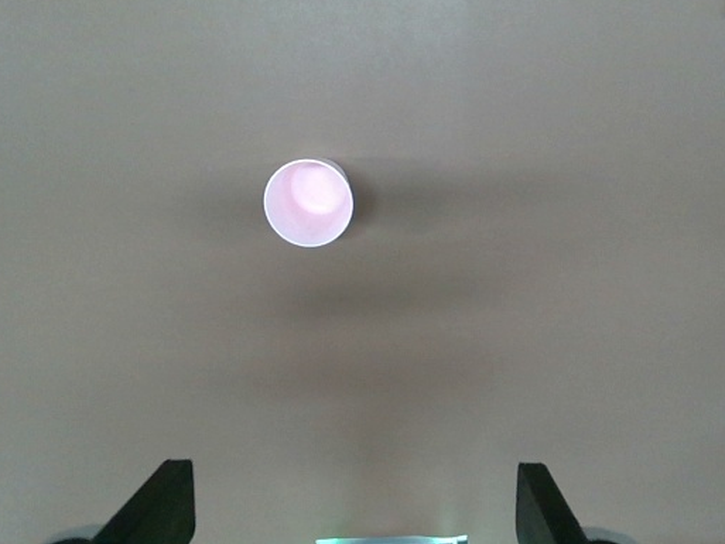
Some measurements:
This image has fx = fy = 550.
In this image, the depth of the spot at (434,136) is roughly 53 cm.
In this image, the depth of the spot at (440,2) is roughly 49 cm.
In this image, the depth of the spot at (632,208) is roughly 54 cm.
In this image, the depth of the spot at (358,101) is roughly 52 cm.
